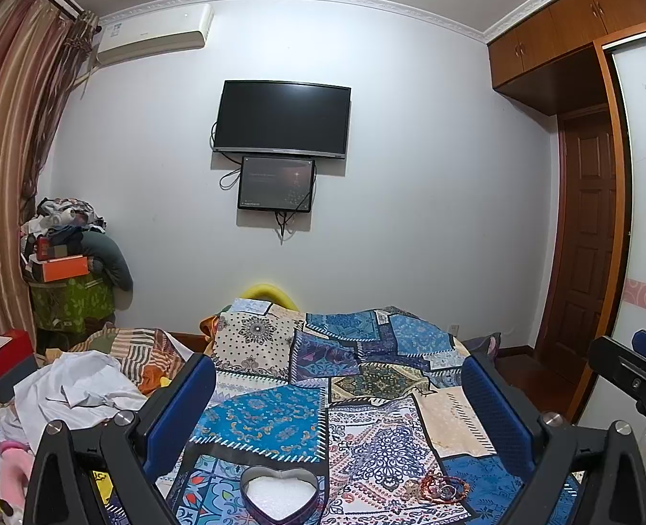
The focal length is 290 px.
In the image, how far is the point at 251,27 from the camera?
1399mm

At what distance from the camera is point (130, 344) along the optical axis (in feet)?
3.113

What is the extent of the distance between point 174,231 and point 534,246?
2.498m

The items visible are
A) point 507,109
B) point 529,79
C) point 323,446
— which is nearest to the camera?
point 323,446

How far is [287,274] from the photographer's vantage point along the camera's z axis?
166.6 cm

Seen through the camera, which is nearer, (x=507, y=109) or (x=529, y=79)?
(x=529, y=79)

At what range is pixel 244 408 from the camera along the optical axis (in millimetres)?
466

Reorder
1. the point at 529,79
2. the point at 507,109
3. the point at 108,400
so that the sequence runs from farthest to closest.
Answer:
1. the point at 507,109
2. the point at 529,79
3. the point at 108,400

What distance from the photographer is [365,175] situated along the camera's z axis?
1626 mm

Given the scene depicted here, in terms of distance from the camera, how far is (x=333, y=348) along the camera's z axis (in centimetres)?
85.6

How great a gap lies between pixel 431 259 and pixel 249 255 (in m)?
1.097

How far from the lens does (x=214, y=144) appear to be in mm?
1443

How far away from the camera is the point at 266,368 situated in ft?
2.338

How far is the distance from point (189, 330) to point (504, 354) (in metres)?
2.329

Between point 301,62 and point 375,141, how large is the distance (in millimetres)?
684

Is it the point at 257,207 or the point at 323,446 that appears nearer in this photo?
the point at 323,446

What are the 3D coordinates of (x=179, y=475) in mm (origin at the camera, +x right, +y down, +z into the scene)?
(-216, 306, 306)

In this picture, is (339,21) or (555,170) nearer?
(339,21)

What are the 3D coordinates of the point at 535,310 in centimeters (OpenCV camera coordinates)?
(173.5, 38.1, 192.7)

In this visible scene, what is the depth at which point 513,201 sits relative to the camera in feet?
5.762

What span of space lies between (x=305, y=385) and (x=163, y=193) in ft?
4.702

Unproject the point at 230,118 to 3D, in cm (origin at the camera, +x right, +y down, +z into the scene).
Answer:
(-51.4, -79.6, 142.8)

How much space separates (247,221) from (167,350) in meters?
0.847
